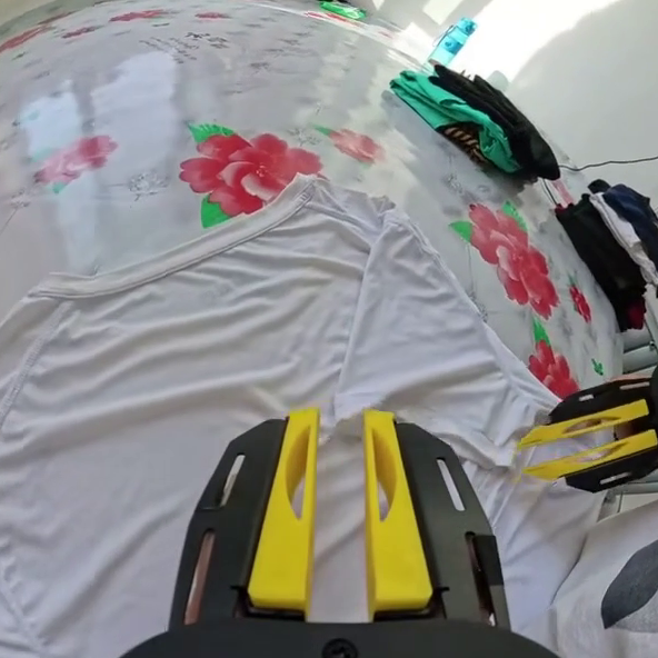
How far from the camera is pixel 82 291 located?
0.165m

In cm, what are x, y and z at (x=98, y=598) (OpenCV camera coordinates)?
(-12.5, 12.5, 9.2)

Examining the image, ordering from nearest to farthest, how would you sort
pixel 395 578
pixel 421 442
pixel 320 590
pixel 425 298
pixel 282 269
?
pixel 395 578 < pixel 421 442 < pixel 320 590 < pixel 282 269 < pixel 425 298

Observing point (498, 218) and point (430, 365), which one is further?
point (498, 218)

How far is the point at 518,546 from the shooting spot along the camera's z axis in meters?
0.194

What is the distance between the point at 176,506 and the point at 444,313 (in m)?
0.249

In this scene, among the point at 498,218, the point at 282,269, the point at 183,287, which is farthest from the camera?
the point at 498,218

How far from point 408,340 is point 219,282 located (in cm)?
14.4

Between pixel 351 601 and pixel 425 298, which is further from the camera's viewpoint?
pixel 425 298

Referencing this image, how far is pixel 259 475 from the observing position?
82 millimetres

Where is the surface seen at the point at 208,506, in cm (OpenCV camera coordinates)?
(-3.4, 4.5, 7.1)

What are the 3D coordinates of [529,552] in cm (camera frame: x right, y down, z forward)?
(18.5, 19.2, 19.5)

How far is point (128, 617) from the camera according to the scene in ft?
0.305

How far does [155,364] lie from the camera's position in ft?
0.542

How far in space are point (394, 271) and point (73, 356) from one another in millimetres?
241

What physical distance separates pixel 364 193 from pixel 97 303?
0.252m

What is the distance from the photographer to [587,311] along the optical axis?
0.460 meters

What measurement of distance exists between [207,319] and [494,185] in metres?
0.536

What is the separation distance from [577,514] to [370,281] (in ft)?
1.108

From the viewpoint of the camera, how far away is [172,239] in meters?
0.209

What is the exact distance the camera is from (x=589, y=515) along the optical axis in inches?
9.54

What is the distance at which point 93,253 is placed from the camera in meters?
0.182

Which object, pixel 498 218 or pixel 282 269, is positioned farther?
pixel 498 218
